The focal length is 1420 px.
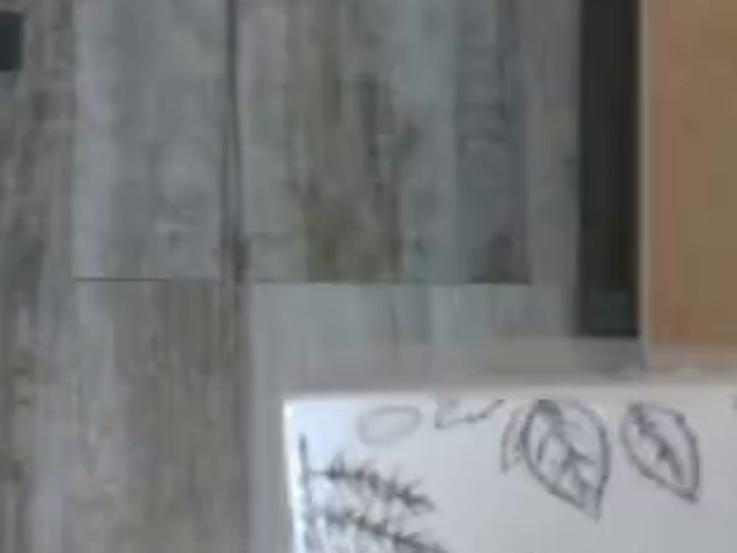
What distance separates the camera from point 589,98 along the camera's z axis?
1.396 feet

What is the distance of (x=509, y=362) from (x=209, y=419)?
0.090 metres

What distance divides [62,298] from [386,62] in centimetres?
11.9

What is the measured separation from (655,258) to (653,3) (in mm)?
63

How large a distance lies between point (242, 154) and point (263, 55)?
3.1cm

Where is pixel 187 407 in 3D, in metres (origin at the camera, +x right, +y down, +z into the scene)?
(-0.053, 0.038, 0.417)

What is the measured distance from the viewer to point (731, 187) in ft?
1.161

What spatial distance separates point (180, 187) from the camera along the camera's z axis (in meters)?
0.419

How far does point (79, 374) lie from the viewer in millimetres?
416

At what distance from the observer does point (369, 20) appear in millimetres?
424

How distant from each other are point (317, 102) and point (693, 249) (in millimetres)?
125

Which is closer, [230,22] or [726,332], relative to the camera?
[726,332]

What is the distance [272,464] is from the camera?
0.420 meters

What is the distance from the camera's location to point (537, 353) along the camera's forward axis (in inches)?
16.72

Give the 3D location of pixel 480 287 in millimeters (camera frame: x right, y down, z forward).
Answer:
(33, 3, 424)

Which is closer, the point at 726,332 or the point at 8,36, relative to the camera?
the point at 726,332

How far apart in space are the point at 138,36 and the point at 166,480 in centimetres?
13.2

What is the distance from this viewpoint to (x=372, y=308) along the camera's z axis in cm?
42.2

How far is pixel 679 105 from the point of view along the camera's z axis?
35.4cm

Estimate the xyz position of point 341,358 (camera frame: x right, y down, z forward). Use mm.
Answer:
(-8, 24, 421)
